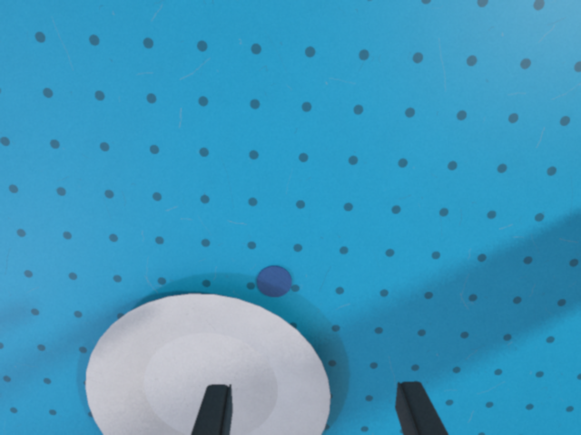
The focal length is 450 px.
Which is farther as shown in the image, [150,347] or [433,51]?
[150,347]

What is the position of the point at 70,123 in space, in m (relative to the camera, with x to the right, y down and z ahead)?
(-0.139, -0.059, 0.285)

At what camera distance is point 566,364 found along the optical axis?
34.4 centimetres

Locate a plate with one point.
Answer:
[200,351]

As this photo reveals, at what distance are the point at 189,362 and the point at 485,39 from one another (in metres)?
0.298

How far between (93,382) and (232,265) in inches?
5.57

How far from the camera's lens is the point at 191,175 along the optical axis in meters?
0.296

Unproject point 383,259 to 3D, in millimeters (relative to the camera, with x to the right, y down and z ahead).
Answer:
(65, 29, 315)

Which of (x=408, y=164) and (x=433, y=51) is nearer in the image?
(x=433, y=51)

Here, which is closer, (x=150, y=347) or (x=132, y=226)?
(x=132, y=226)

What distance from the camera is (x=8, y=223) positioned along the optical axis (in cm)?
31.1

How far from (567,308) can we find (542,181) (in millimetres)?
102

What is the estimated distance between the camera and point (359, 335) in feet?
1.109

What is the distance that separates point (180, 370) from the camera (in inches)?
13.68

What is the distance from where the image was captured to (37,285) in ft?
1.075

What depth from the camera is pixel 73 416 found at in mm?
371

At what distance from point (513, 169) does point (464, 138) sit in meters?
0.040

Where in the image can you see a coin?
(274, 281)

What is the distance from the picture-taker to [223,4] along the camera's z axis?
259 mm
